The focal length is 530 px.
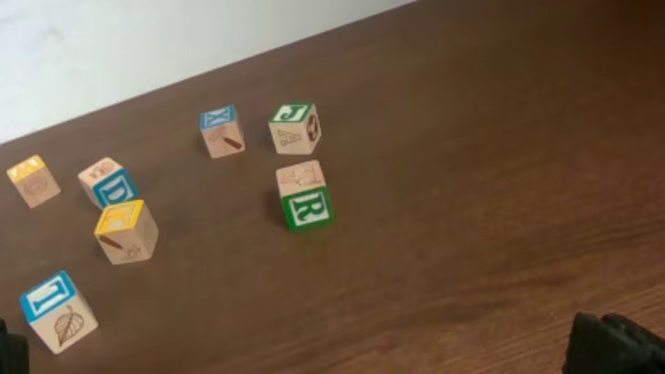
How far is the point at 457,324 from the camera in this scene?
27.5 centimetres

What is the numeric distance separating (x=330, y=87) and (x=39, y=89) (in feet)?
1.047

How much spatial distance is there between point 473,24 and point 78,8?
404 millimetres

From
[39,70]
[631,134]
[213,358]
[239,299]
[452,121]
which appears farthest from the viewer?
[39,70]

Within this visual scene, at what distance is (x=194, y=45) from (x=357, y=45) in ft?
0.588

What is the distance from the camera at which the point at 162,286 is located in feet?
1.087

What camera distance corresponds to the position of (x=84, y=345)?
30.4 centimetres

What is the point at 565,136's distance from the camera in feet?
1.231

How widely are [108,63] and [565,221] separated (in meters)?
0.464

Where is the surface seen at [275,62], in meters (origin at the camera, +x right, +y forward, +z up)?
(-0.064, 0.566, 0.138)

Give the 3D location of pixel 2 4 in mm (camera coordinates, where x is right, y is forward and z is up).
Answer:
(-330, 476, 183)

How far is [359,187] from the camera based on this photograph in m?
0.371

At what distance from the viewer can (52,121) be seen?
555 millimetres

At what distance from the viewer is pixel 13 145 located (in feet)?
1.762

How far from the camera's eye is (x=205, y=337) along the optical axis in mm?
294

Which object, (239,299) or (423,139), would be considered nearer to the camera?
(239,299)

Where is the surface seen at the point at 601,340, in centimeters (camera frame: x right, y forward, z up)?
(4.2, 9.0, -2.4)

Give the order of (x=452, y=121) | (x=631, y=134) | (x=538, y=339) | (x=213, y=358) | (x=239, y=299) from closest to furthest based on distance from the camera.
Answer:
(x=538, y=339) < (x=213, y=358) < (x=239, y=299) < (x=631, y=134) < (x=452, y=121)

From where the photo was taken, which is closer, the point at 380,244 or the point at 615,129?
the point at 380,244

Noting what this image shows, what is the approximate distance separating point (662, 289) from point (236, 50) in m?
0.454

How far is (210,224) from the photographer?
37.1cm

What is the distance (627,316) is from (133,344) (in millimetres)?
256

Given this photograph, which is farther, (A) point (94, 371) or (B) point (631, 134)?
(B) point (631, 134)
